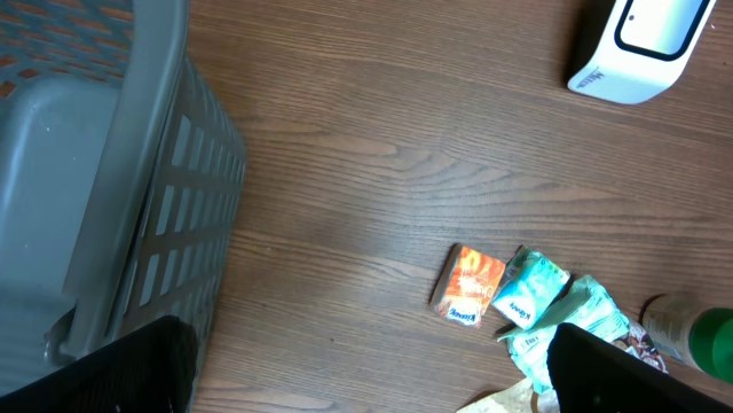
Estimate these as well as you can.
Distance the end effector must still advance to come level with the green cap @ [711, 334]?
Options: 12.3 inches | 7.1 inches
7.1 inches
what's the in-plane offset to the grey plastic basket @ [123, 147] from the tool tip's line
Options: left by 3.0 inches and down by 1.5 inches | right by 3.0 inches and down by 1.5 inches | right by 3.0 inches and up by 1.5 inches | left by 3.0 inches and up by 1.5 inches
left by 3.0 inches and up by 1.5 inches
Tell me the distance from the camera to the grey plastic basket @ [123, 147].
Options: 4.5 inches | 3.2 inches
4.5 inches
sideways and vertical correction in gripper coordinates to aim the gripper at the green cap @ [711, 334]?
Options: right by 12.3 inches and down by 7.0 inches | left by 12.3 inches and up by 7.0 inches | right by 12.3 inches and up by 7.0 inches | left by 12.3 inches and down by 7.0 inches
right by 12.3 inches and down by 7.0 inches
